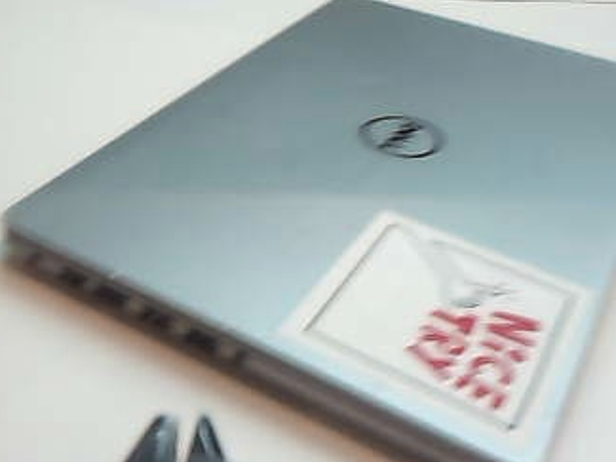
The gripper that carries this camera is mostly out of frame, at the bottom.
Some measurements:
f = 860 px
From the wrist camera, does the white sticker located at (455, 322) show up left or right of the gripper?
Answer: Right, that's it.
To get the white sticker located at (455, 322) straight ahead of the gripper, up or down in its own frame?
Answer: Go down.
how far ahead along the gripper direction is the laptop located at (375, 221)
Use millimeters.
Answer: 237 millimeters in the pointing direction.
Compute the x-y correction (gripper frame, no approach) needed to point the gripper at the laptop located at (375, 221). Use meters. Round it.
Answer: Go 0.05 meters to the right and 0.14 meters down.
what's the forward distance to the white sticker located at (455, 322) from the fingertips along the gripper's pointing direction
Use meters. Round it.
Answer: 0.18 meters or so.
